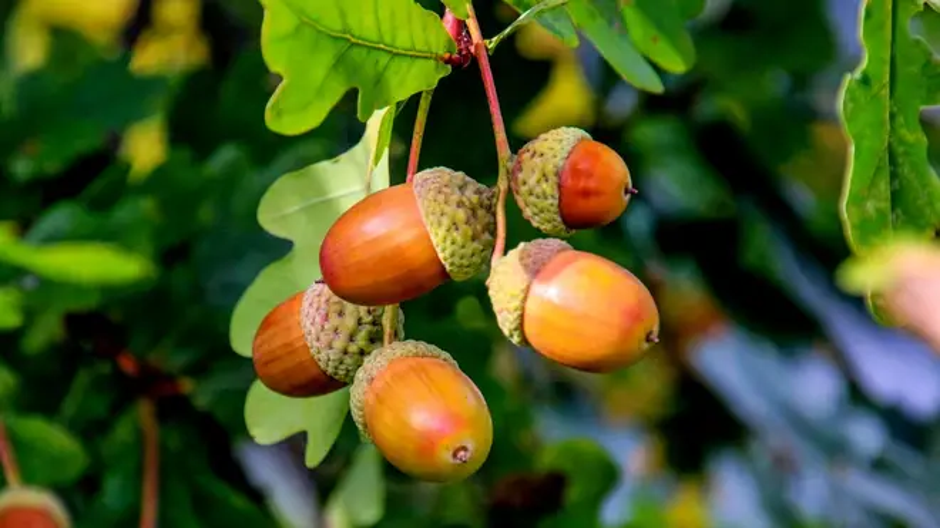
Q: Estimate how far from the lens the cluster of acorn seen at column 460, row 249 is.
A: about 31 cm
Q: Estimate how far from the lens the green oak leaf seen at column 309, row 222 is.
A: about 37 cm
Q: Estimate how far from the lens the acorn cap seen at column 457, row 219 is.
A: about 31 cm
